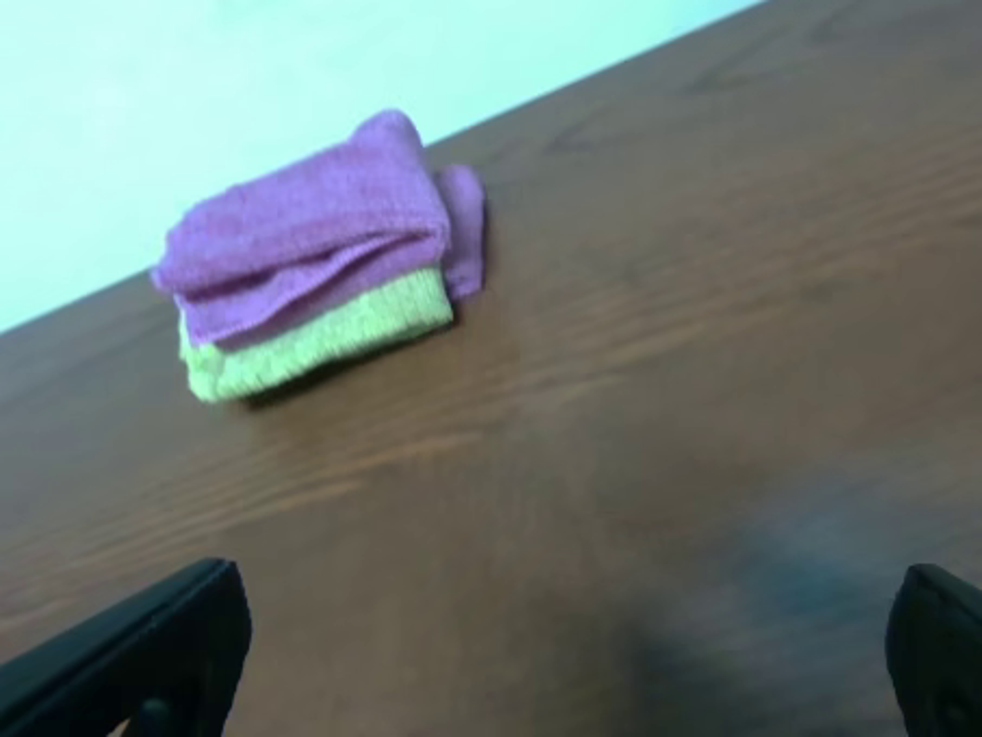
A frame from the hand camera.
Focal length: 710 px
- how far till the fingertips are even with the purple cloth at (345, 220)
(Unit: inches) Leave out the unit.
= 10.9
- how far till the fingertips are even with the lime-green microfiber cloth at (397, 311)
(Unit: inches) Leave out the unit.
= 10.9
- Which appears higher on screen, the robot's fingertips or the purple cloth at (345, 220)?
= the purple cloth at (345, 220)
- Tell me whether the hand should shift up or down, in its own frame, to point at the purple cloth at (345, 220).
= down
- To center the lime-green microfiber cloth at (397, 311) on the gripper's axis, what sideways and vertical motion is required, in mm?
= left by 87 / down by 76
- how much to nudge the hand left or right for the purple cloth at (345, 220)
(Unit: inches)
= left by 4.3
